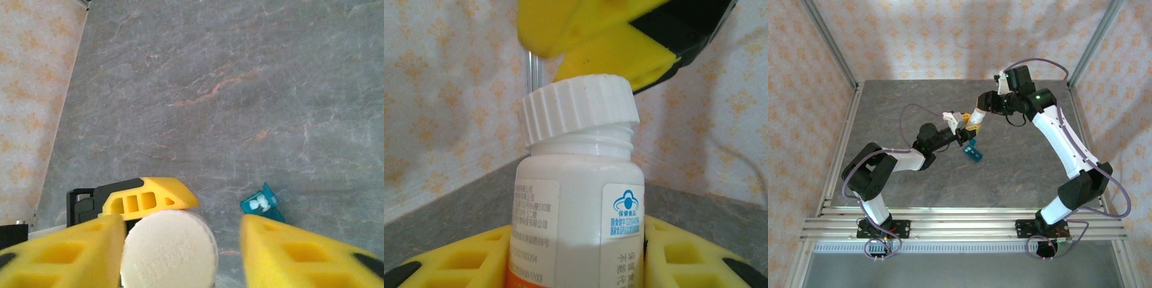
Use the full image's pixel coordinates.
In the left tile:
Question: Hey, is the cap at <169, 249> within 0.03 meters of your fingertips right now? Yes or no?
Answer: yes

